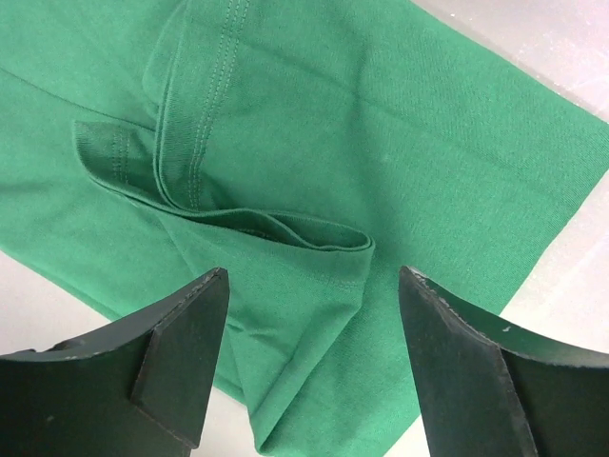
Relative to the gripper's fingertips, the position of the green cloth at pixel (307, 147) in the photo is higher.
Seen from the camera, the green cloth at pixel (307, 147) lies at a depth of 7.3 inches.
